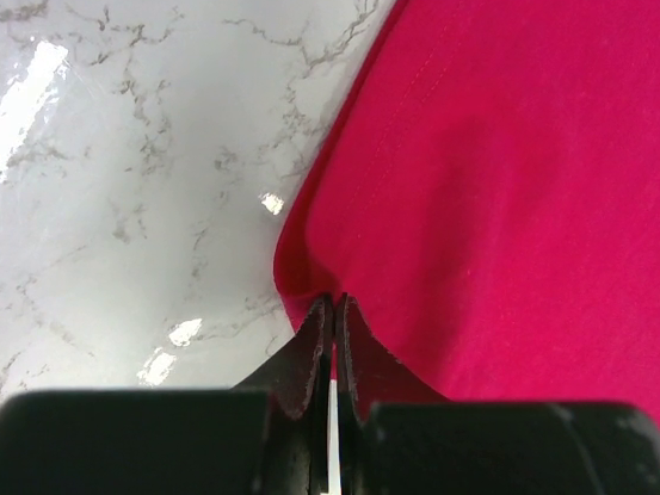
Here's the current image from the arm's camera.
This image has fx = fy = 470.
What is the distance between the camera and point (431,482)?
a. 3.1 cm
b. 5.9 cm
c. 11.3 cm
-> a. 3.1 cm
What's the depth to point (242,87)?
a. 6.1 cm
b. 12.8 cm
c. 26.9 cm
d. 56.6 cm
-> b. 12.8 cm
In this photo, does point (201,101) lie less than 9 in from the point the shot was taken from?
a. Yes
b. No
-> a. Yes
